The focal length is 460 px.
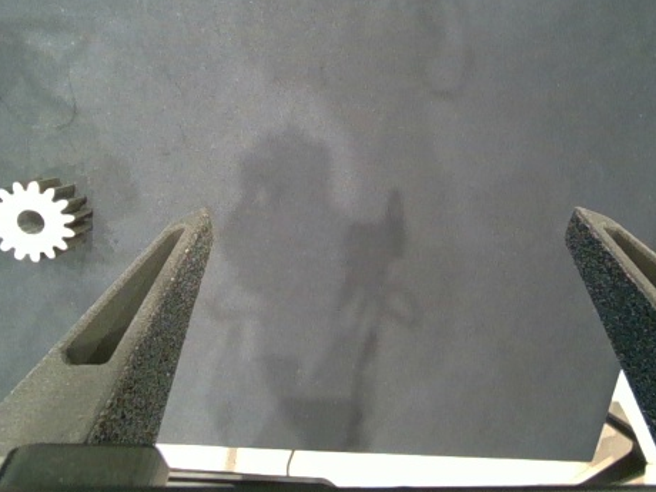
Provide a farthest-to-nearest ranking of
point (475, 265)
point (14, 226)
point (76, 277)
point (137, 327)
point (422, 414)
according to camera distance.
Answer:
point (422, 414), point (475, 265), point (76, 277), point (14, 226), point (137, 327)

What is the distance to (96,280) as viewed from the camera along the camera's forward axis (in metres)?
0.334

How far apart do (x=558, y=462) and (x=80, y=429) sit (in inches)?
18.23

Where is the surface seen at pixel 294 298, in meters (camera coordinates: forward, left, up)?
(0.352, 0.025, -0.040)

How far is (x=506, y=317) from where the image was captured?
0.374 meters

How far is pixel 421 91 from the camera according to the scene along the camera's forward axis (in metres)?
0.327

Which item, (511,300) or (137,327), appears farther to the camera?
(511,300)

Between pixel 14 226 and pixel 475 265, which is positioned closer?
pixel 14 226

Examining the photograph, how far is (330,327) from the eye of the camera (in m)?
0.360

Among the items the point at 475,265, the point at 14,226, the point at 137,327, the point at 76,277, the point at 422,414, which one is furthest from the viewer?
the point at 422,414

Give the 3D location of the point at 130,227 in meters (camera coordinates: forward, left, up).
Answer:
(0.328, 0.137, 0.013)

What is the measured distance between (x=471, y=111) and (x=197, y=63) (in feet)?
0.635

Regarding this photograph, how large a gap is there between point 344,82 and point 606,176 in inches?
8.64

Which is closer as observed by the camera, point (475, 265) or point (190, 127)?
point (190, 127)

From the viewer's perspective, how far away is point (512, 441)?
40.3 centimetres

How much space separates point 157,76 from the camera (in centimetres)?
30.8

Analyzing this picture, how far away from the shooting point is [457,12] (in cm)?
31.7

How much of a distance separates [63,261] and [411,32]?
29.0 cm

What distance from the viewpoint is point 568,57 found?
0.331 m

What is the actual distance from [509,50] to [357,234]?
0.173 m

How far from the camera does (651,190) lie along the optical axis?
361mm

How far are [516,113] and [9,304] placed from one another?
389 mm

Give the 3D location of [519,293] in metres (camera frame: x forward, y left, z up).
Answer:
(0.370, -0.156, -0.038)
